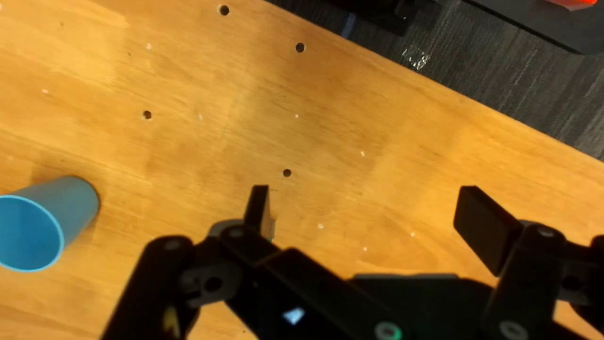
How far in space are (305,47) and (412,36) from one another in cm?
82.5

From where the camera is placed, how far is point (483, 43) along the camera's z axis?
1.060 meters

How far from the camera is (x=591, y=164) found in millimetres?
385

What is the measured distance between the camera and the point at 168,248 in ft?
0.335

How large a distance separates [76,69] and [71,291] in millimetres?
271

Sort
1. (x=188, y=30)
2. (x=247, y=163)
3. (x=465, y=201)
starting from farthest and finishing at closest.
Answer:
(x=247, y=163) > (x=188, y=30) > (x=465, y=201)

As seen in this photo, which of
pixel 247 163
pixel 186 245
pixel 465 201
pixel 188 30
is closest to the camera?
pixel 186 245

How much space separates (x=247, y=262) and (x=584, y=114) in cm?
140.0

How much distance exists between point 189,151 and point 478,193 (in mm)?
306

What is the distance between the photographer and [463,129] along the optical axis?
373mm

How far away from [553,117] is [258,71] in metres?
1.156

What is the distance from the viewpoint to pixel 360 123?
370 millimetres

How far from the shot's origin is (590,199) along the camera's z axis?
397 mm

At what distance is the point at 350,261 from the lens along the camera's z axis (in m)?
0.419

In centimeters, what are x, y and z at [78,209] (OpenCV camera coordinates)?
(-22.4, 3.8, 34.5)

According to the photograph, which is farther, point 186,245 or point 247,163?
point 247,163

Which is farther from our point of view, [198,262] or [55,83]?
[55,83]

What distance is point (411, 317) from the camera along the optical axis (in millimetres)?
79

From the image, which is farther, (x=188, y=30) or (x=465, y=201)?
(x=188, y=30)

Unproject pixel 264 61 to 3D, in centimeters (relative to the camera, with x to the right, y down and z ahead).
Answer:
(-4.0, -11.1, 35.2)

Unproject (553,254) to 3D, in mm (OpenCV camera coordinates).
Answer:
(71, 24, 99)

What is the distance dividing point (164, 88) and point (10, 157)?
0.194 m

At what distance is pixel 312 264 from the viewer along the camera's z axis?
0.301 ft
